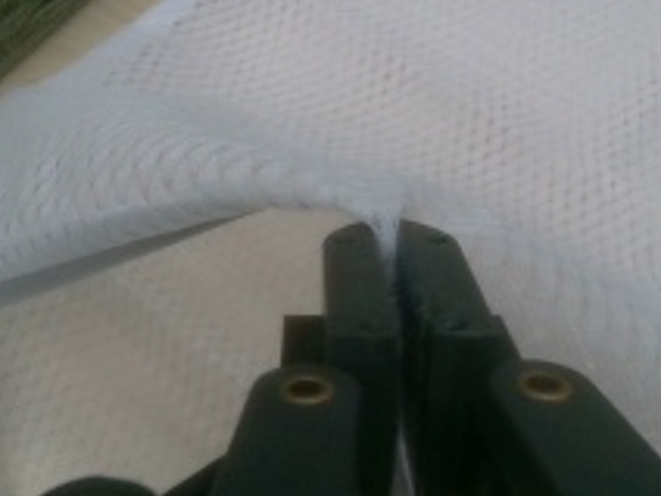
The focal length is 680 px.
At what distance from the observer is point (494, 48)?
0.957ft

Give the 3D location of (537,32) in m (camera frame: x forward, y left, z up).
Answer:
(0.296, -0.091, 0.094)

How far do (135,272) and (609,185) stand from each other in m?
0.185

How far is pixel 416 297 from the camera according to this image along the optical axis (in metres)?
0.087

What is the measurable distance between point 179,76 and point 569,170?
0.164 meters

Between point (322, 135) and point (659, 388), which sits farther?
point (322, 135)

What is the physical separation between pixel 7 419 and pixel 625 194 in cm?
24.0

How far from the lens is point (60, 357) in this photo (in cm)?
23.6

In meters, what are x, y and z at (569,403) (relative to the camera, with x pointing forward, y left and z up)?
(0.068, -0.024, -0.015)

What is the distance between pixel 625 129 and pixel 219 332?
7.14 inches

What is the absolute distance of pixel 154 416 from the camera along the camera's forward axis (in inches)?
9.02

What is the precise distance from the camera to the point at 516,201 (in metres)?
0.263

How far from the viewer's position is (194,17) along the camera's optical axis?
29.6 cm

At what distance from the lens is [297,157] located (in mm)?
269

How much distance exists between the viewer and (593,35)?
11.64 inches

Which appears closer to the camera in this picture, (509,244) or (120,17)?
(509,244)

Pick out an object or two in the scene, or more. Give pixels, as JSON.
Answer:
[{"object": "mesh laundry bag", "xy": [659, 92]}]
